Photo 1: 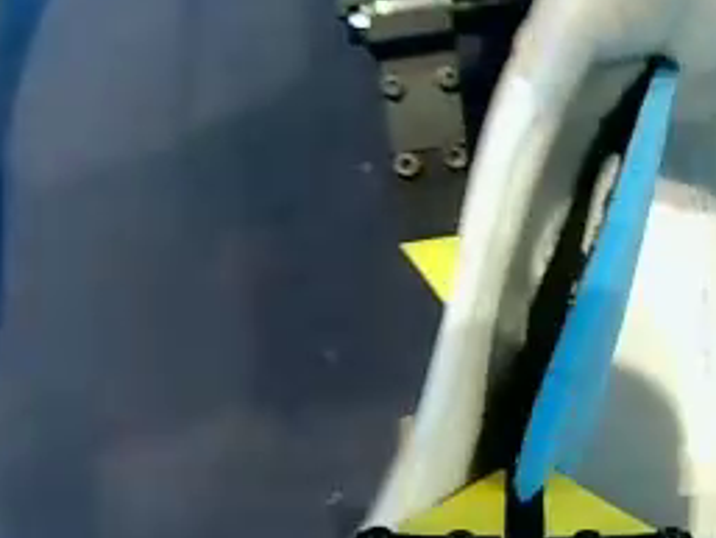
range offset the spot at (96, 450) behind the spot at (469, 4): 3 inches.
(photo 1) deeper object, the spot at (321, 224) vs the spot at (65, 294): The spot at (65, 294).
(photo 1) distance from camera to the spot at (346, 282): 8 inches.
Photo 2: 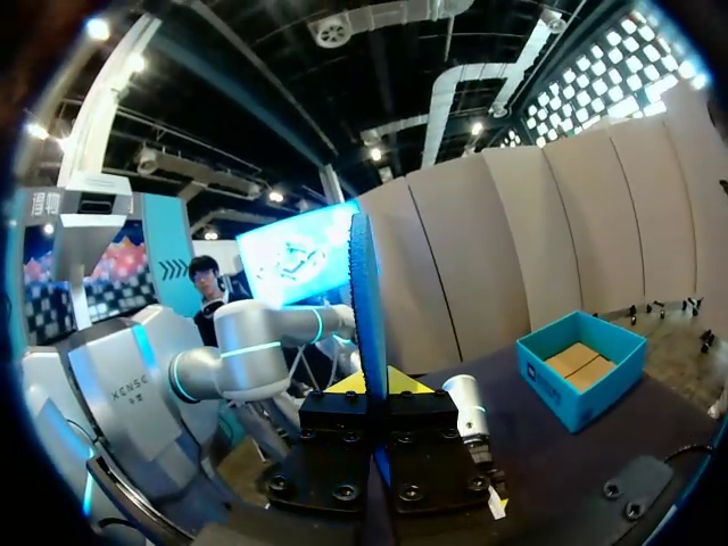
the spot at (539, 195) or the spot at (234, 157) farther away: The spot at (234, 157).
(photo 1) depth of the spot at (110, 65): 11 inches.
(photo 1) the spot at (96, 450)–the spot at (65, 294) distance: 3 inches.
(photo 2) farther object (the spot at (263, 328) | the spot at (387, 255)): The spot at (387, 255).
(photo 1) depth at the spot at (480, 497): 4 inches.
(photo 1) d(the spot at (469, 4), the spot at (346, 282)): 4 inches.
